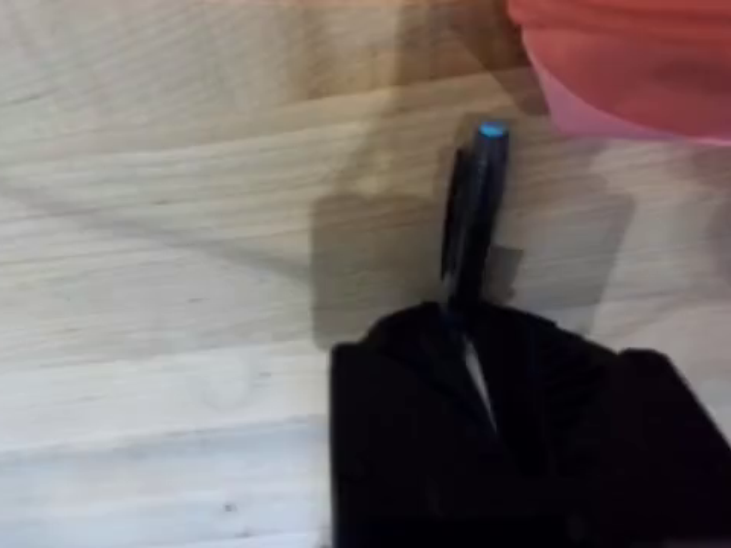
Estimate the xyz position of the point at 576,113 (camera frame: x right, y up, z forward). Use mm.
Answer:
(52, 39, 141)

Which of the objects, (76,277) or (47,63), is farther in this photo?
(76,277)

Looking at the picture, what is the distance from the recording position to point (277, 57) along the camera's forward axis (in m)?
0.151

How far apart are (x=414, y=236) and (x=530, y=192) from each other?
39mm

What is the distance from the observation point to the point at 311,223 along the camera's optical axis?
182 mm

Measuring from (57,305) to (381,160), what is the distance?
0.127 metres

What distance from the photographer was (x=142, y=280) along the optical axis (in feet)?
0.625

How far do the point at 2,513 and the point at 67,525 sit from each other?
32 mm

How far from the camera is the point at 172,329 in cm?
20.5

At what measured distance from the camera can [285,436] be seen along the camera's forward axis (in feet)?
0.808

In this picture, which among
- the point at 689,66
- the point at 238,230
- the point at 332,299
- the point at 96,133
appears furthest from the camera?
the point at 332,299

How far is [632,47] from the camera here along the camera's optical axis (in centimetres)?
13.0

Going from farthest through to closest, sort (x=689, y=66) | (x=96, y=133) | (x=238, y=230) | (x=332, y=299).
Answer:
1. (x=332, y=299)
2. (x=238, y=230)
3. (x=96, y=133)
4. (x=689, y=66)

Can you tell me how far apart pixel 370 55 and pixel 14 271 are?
140 mm

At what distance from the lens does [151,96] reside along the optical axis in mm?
154

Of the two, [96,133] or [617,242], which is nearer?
[96,133]

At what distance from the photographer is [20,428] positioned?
0.232 metres

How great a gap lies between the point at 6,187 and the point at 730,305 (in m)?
0.256

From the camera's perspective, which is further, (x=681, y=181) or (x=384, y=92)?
(x=681, y=181)

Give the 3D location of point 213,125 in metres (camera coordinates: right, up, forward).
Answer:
(-0.044, 0.044, 0.160)

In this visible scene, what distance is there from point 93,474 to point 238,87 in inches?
7.87

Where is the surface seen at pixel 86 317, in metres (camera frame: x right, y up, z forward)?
(-0.103, -0.016, 0.198)

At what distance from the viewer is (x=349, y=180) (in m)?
0.174
